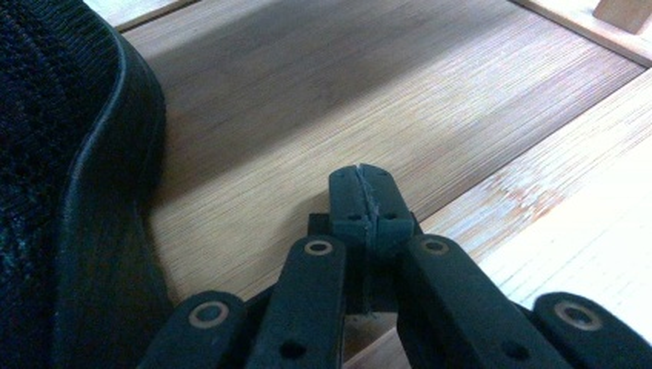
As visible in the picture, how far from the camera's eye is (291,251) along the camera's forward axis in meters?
0.07

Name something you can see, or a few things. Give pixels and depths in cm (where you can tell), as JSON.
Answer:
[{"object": "bottom shelf", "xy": [308, 100], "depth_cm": 14.8}, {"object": "black shoe", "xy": [68, 191]}]

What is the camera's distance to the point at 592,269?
0.10 m

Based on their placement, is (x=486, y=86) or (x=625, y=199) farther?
(x=486, y=86)

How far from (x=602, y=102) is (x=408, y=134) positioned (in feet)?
0.25

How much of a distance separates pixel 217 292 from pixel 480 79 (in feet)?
0.44

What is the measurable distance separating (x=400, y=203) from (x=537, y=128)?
0.08 meters

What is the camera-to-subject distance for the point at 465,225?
10.9 centimetres

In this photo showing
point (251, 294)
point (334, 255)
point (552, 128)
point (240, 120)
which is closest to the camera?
point (334, 255)

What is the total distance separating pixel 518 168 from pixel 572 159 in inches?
0.74

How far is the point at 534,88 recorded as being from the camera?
136mm

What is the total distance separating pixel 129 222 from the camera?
3.75 inches

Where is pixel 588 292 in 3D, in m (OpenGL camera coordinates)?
(0.077, -0.032, -0.097)

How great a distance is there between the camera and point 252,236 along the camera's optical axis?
115 mm

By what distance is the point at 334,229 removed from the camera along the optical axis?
0.249 feet

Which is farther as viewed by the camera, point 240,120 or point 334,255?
point 240,120

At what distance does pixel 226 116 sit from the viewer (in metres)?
0.15

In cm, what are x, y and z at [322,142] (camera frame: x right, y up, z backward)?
(-0.2, 1.7, -13.4)
